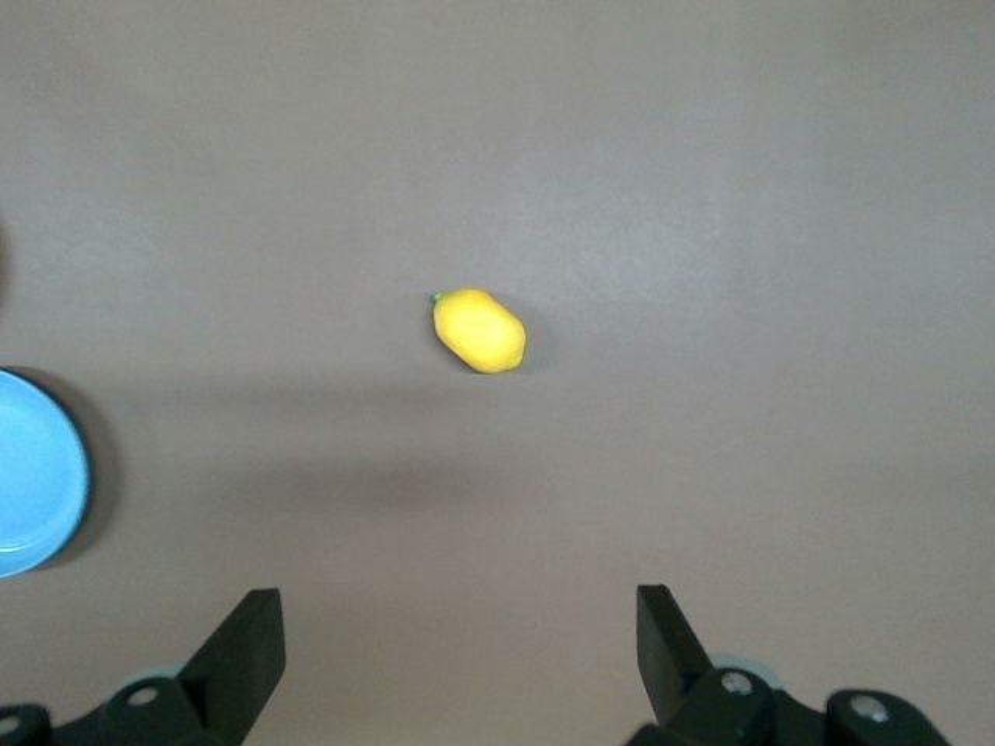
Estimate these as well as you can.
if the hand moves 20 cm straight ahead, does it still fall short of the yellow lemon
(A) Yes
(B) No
(A) Yes
